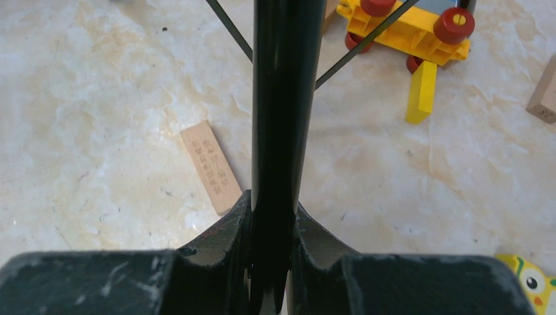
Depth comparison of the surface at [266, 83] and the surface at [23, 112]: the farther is the surface at [23, 112].
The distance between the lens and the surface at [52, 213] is 22.1 centimetres.
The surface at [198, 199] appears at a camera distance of 23.0 centimetres.
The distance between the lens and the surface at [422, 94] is 24.0 centimetres.
